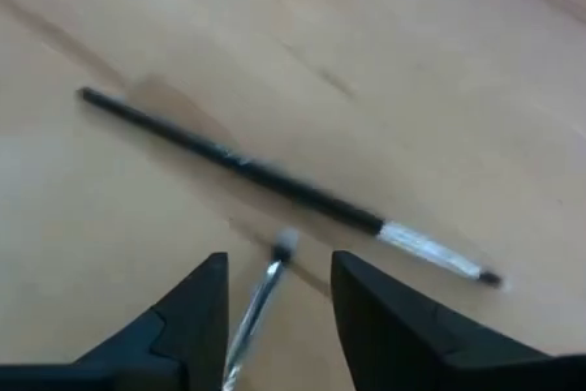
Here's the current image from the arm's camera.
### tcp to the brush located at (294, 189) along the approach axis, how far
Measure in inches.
1.3

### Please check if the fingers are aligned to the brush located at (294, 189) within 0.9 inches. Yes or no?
yes

